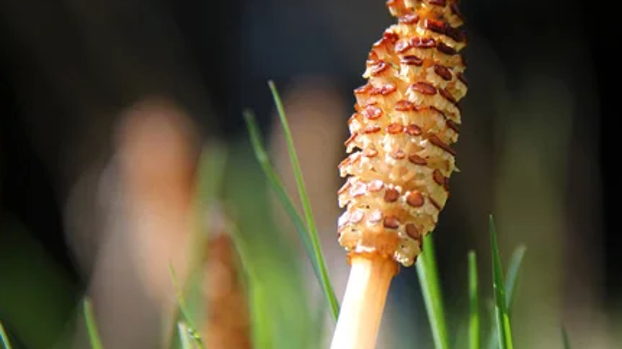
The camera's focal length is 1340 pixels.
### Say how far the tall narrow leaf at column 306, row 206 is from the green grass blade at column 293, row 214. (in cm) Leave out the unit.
1.2

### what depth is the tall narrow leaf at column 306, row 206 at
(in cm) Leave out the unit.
13.4

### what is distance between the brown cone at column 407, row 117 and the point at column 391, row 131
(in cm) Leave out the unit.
0.2

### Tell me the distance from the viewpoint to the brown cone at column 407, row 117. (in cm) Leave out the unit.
12.2

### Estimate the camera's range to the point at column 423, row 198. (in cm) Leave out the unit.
12.2

